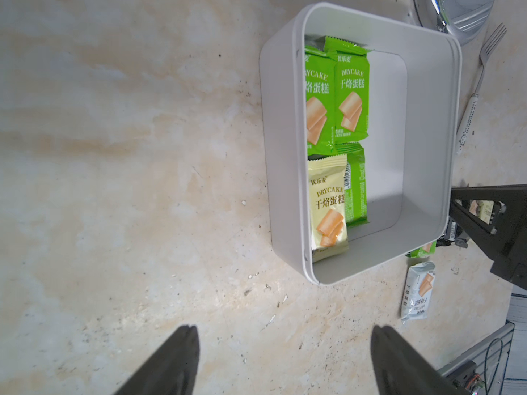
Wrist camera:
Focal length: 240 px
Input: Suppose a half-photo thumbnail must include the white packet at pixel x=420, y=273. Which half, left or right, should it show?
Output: right
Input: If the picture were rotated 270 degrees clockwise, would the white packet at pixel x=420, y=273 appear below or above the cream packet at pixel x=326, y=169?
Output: above
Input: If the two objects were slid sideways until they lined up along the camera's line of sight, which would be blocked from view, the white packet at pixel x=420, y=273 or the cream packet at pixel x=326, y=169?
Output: the white packet
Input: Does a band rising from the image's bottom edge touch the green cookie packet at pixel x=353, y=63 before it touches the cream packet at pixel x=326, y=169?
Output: no
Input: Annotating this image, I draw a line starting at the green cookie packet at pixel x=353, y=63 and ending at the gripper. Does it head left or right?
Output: left
